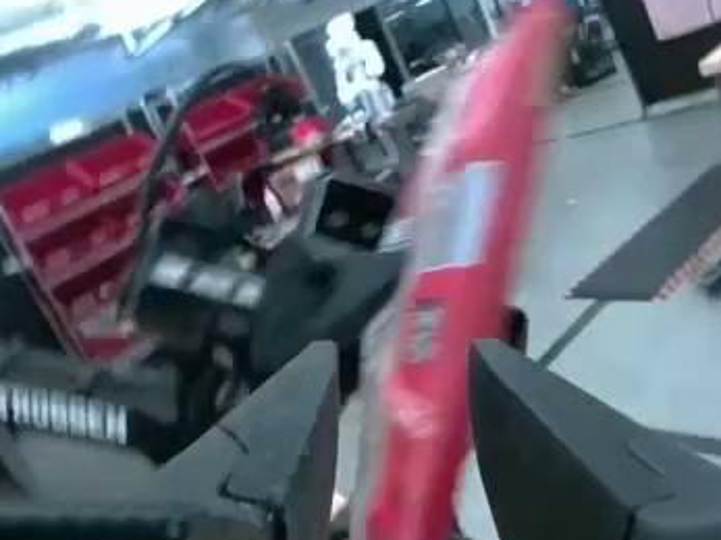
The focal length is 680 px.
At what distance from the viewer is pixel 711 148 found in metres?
3.825

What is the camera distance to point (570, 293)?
299.7 cm

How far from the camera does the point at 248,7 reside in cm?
449.1

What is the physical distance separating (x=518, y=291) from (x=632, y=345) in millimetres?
873

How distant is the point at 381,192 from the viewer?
1.113 feet

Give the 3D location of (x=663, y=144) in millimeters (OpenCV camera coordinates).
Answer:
(1913, -797, 4282)

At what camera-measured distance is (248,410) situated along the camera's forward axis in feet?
0.253

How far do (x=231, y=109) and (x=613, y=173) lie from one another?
243.5cm

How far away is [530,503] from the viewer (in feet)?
0.268

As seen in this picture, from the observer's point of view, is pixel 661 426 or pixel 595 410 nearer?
pixel 595 410

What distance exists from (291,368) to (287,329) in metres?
0.180

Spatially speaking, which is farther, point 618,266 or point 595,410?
point 618,266

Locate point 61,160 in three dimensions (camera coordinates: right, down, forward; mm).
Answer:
(-1720, -626, 3759)

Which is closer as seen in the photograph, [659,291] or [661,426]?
[661,426]

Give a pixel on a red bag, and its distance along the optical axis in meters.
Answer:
[454,289], 0.171 meters

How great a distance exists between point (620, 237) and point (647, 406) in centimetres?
135.9

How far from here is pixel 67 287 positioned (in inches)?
147.76

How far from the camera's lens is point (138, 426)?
39.2cm
